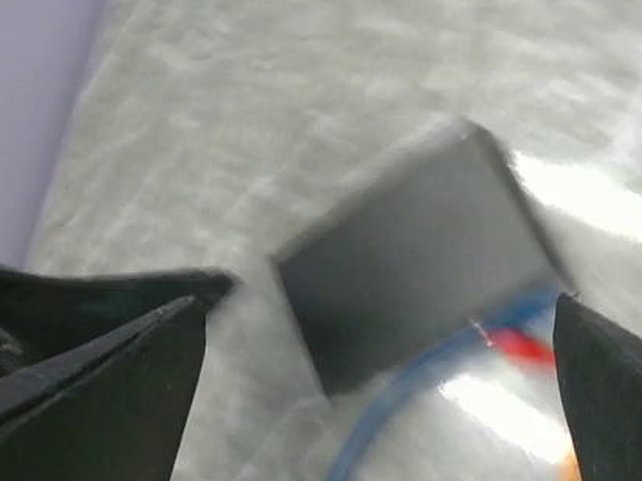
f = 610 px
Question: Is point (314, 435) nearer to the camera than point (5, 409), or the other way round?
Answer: Point (5, 409).

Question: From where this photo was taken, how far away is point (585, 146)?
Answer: ~30.6cm.

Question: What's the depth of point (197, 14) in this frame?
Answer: ~49.1cm.

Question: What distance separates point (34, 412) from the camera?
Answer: ~8.7cm.

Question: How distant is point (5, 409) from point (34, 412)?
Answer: ~0.4cm.

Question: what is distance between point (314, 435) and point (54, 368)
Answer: ~31.6cm.

